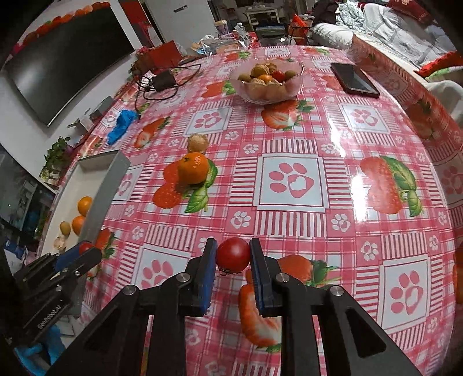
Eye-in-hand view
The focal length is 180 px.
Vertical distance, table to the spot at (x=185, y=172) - 2.2cm
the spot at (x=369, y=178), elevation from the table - 0.0cm
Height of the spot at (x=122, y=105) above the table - 1.7cm
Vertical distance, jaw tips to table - 3.0cm
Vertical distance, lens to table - 15.7cm
